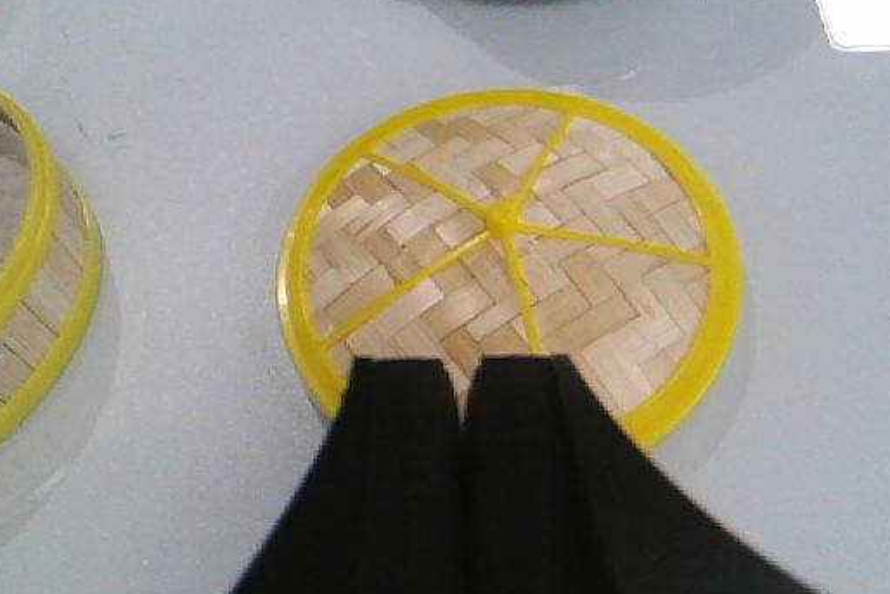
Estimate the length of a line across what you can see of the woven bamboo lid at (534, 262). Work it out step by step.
True size ≈ 21.9 cm
Edge pixels: (285, 236), (738, 284)
Size in pixels = √((738 − 285)² + (284 − 236)²) = 456 px
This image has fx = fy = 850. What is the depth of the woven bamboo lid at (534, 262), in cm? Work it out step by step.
Depth = focal length × true size ÷ size in pixels = 850 × 21.9 ÷ 456 = 40.8 cm
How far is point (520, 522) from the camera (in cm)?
8.6
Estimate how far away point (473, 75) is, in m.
0.52
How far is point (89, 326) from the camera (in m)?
0.43
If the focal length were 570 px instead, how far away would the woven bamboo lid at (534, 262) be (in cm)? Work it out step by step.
Depth = focal length × true size ÷ size in pixels = 570 × 21.9 ÷ 456 = 27.4 cm
